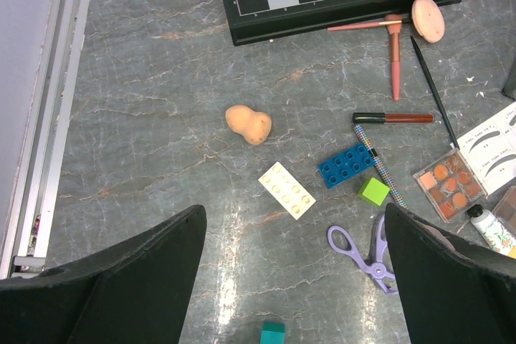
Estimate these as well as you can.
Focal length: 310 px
Going straight to the blue block at (342, 168) from the orange palette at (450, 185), does the wrist move toward the image's left or right side?
A. right
B. left
B
If a gripper carried one of them right in front of its camera, which would leave more of the scene visible, the green cube at (374, 190) or the orange palette?
A. the green cube
B. the orange palette
A
Which of the orange palette or the green cube at (374, 190) would throw a shadow covering more area if both stood equally far from a single light?
A. the orange palette
B. the green cube
A
In a per-half count of items, which half's total, right or left, does the green cube at (374, 190) not add to?
A. right
B. left
B
If the image were flipped left-to-right, on which side of the orange palette would the blue block at (342, 168) be, right or left?
A. right
B. left
A
